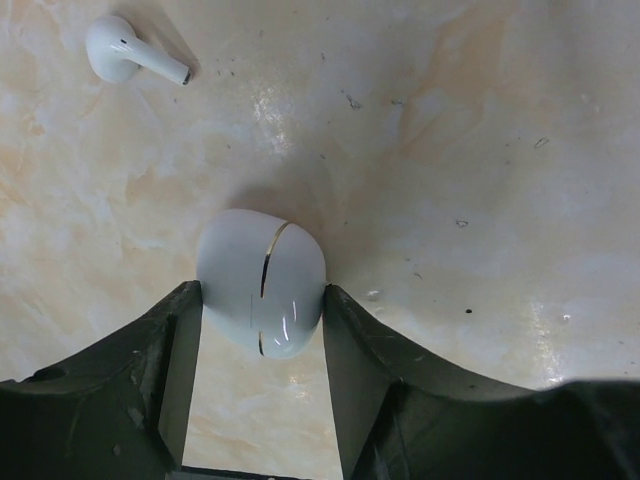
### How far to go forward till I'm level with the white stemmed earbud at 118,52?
Roughly 38 mm.

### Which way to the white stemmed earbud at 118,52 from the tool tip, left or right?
Left, no doubt.

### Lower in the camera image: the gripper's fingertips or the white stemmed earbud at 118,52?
In the camera image, the gripper's fingertips appear lower than the white stemmed earbud at 118,52.

